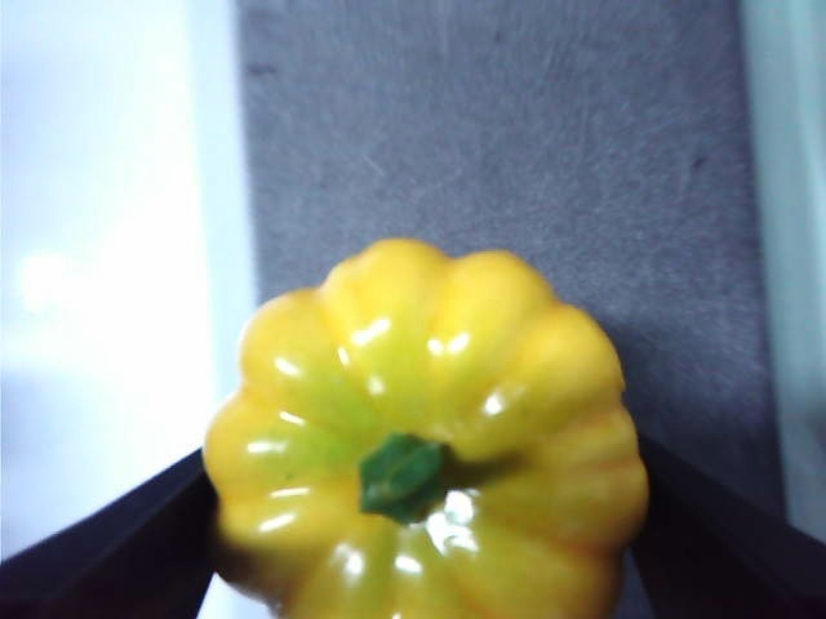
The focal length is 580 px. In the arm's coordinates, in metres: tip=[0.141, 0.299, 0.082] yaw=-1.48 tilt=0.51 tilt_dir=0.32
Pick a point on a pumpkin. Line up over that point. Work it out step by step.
Pumpkin: pixel (426, 426)
Where the gripper would land: (427, 447)
Gap right in the image ≈ 0.004 m
Gap up in the image ≈ 0.008 m
Image right, in the arm's axes = (cos(yaw), sin(yaw)) = (cos(-1.48), sin(-1.48)) = (0.091, -0.996)
Image up, in the arm's axes = (-sin(yaw), cos(yaw)) = (0.996, 0.091)
Move = gap right × image right + gap up × image up = 0.004 × (0.091, -0.996) + 0.008 × (0.996, 0.091) = (0.008, -0.003) m
Target = tip + move = (0.141, 0.299) + (0.008, -0.003) = (0.149, 0.296) m
Distance to move = √(0.008² + (-0.003)²) = 0.009 m
Lined up already (within 0.02 m)? 0.009 < 0.02, so yes
